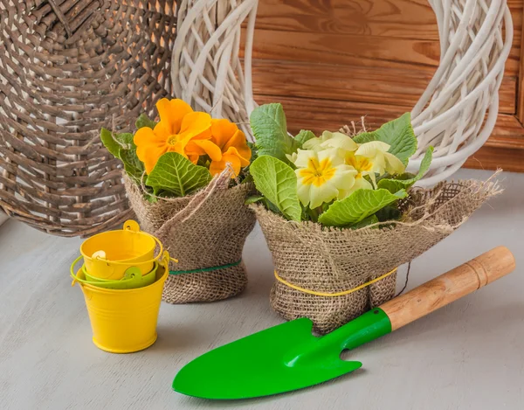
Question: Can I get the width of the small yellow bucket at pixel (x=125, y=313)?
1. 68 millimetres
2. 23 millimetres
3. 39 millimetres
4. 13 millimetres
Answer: 1.

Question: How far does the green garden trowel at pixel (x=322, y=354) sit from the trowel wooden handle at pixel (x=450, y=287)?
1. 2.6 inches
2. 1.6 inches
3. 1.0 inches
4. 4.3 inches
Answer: 4.

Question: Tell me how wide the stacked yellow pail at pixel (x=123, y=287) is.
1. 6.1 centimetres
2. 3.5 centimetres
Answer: 1.

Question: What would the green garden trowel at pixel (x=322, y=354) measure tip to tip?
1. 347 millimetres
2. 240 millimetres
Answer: 2.

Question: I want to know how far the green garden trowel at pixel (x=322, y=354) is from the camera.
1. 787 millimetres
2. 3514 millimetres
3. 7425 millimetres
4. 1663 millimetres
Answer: 1.

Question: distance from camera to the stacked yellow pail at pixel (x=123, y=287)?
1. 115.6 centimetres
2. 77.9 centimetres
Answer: 2.

